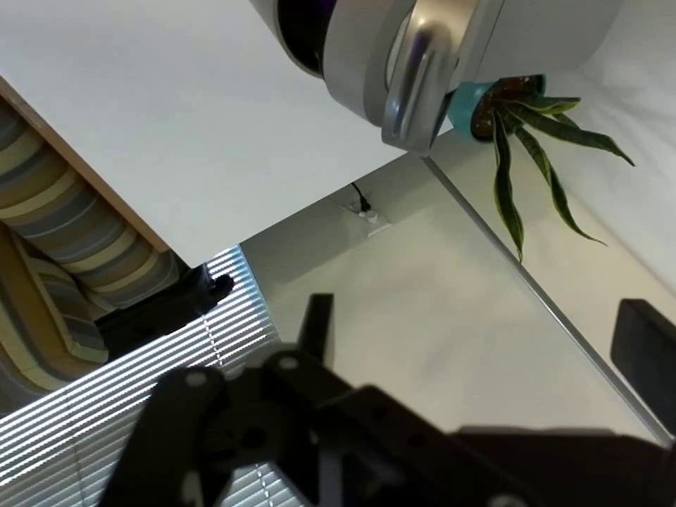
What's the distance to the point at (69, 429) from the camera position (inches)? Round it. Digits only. 51
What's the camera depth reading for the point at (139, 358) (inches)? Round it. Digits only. 54
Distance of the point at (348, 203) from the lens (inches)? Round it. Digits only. 55
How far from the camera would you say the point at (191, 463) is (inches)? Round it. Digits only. 3
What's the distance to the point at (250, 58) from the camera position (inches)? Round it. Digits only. 25
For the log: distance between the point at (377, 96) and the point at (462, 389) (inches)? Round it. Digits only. 38
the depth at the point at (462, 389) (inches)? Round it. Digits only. 44
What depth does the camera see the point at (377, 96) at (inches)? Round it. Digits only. 10
